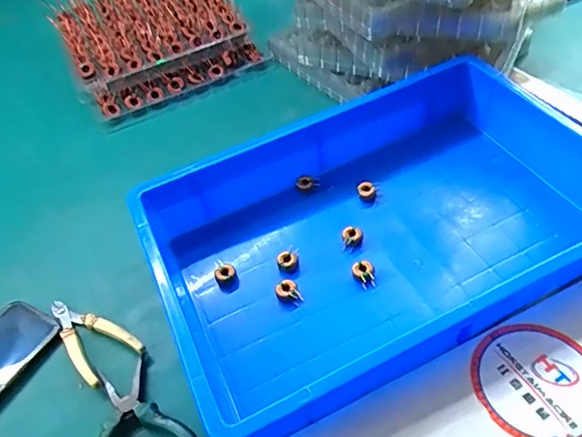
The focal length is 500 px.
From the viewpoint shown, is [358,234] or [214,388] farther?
[358,234]

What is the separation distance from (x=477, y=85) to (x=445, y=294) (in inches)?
10.63

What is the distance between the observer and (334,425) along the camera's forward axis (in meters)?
0.388

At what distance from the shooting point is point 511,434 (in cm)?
36.6

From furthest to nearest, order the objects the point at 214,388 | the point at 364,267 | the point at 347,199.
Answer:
the point at 347,199 → the point at 364,267 → the point at 214,388

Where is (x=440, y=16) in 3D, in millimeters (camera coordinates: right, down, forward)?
(182, -246, 611)

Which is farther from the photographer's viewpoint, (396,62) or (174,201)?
(396,62)

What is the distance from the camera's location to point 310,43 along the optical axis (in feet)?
2.415

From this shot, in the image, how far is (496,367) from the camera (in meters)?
0.398

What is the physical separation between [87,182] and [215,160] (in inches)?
15.50

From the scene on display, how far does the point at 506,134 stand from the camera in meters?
0.590

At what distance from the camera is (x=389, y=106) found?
23.49 inches

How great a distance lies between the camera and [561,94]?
0.713 m

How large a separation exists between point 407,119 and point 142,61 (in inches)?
16.30

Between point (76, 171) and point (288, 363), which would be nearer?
point (288, 363)

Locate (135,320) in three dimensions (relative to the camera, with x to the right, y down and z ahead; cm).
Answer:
(-15.8, 10.3, 50.8)

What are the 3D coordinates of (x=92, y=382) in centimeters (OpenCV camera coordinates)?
(-17.9, 14.8, 45.3)

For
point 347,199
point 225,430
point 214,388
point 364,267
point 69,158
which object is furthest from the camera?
point 69,158

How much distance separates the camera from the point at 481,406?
1.246 feet

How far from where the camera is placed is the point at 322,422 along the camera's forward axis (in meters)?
0.390

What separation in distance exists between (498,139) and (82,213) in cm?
65.5

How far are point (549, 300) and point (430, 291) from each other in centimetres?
10.5

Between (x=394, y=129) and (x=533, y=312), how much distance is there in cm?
27.4
